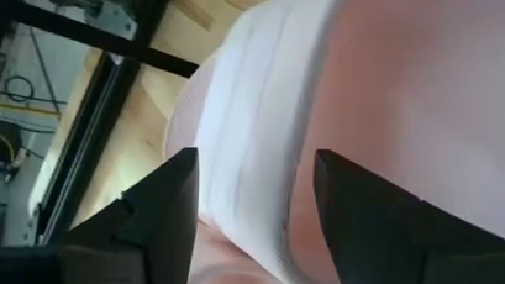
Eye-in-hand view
(1) Report fingertip-to-pink slide range. Answer in a sentence.
Solution: The pink slide is located 10.1 cm from the end effector's fingertips.
